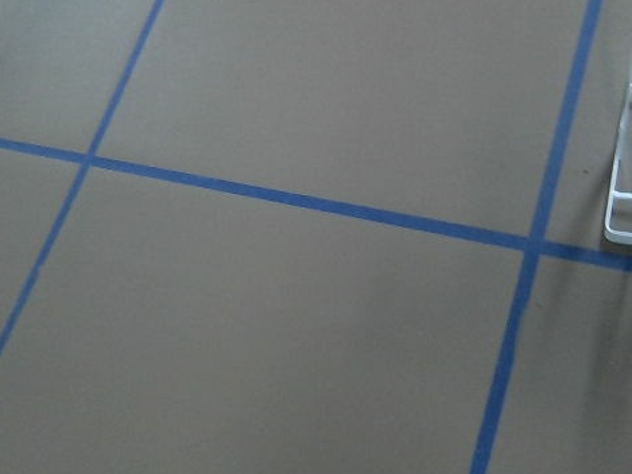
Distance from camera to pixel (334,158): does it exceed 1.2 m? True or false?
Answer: False.
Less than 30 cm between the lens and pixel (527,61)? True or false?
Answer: False.
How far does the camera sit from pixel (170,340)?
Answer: Around 47.1 cm.
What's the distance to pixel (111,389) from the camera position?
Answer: Around 47.5 cm.
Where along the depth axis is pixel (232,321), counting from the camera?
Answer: Around 45.8 cm.
